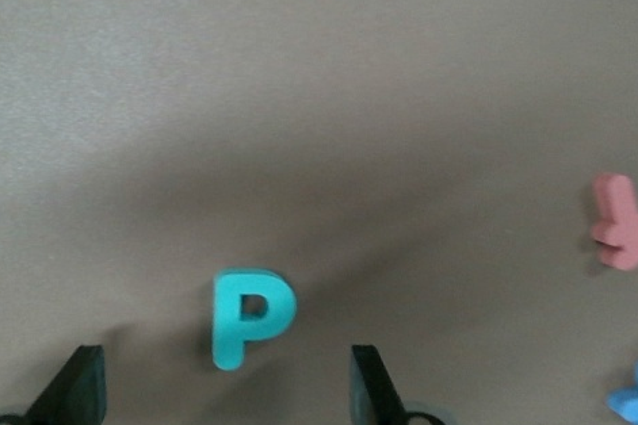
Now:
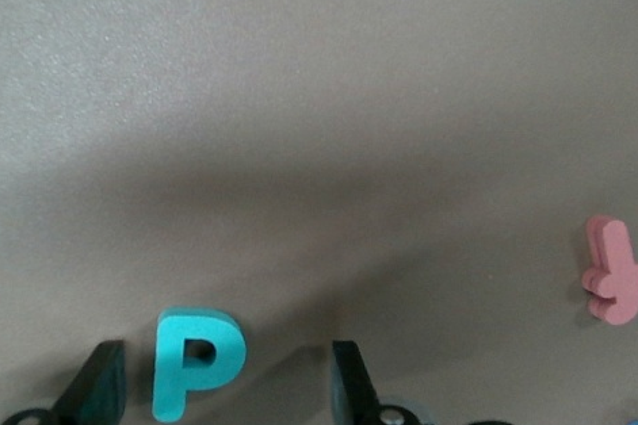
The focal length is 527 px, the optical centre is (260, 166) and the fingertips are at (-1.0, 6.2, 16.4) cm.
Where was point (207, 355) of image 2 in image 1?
[261, 308]
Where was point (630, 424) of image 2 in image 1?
out of view
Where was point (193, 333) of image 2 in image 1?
[247, 289]
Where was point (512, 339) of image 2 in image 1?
[530, 289]
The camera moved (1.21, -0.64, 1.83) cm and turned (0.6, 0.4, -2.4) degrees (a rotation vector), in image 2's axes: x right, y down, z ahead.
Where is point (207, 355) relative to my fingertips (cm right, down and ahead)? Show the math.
Match in image 1: (261, 308)
Lens distortion: small
Corrected for the turn = (261, 308) rotated by (-0.6, -0.4, 2.4) degrees = (251, 314)
Parallax in x = 251 − 207 = 44 px
Pixels from centre = 251 − 260 = -9 px
Depth = (focal length × move right − pixels from centre × move ahead) / parallax = (527 × 1.21 − (-9) × 1.83) / 44 = (637.67 − (-16.47)) / 44 = 654.14 / 44 = 14.9 cm
Right of the camera = (x − centre x) × depth / focal length = (207 − 260) × 14.9 / 527 = -1.5 cm
Down from the camera = (y − centre y) × depth / focal length = (355 − 166) × 14.9 / 527 = 5.3 cm
From the fingertips = (right, down, depth) − fingertips = (-1.5, 5.3, 14.9) − (-1.0, 6.2, 16.4) = (-0.5, -0.9, -1.5) cm
If I closed now, would that point be between the fingertips? maybe
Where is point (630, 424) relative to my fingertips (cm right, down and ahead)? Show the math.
Match in image 1: out of view, so can't triangulate
Depth ≈ 17.5 cm
Right of the camera ≈ 12.4 cm
Down from the camera ≈ 8.7 cm
From the fingertips = (right, down, depth) − fingertips = (12.4, 8.7, 17.5) − (-1.0, 6.2, 16.4) = (13.4, 2.5, 1.1) cm
If I closed now, would that point be between the fingertips? no
